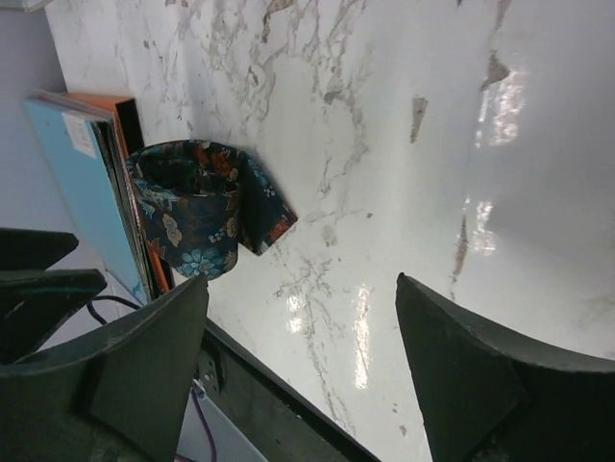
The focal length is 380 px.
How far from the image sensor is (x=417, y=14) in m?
0.153

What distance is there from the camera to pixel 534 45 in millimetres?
129

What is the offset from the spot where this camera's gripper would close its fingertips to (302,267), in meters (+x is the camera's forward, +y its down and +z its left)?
(0.118, 0.004, 0.001)

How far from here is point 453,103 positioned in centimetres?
15.5

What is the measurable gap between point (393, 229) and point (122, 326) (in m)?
0.141

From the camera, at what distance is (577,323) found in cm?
14.8

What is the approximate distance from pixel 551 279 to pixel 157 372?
0.485 feet

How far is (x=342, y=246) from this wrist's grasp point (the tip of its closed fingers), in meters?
0.086

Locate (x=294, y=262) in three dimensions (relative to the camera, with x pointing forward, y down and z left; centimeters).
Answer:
(27.2, 2.2, 0.8)

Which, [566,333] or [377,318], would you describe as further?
[377,318]

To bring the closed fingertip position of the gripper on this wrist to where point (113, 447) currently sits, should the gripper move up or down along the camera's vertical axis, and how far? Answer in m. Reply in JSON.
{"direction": "down", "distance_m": 0.024}

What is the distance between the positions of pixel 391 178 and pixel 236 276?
200 millimetres

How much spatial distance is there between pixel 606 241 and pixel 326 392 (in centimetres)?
22.7

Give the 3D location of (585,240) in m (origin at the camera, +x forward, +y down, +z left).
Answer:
(0.137, 0.003, -0.103)

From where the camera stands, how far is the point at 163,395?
0.338 feet

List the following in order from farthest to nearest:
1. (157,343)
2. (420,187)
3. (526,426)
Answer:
(420,187) > (157,343) > (526,426)

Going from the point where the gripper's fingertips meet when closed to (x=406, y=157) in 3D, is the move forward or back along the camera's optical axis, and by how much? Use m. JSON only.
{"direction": "forward", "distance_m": 0.030}

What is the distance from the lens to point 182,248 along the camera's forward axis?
26.3cm

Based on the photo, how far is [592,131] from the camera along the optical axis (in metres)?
0.125

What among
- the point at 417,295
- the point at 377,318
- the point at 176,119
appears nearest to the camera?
the point at 417,295

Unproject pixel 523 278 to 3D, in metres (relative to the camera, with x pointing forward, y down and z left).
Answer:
(0.157, 0.020, -0.092)

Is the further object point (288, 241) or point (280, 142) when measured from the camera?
point (288, 241)

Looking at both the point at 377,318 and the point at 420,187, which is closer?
the point at 420,187

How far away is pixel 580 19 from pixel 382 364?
0.647 ft

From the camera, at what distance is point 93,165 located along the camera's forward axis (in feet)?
1.329

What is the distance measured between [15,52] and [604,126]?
70.1 cm

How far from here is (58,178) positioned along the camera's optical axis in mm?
604
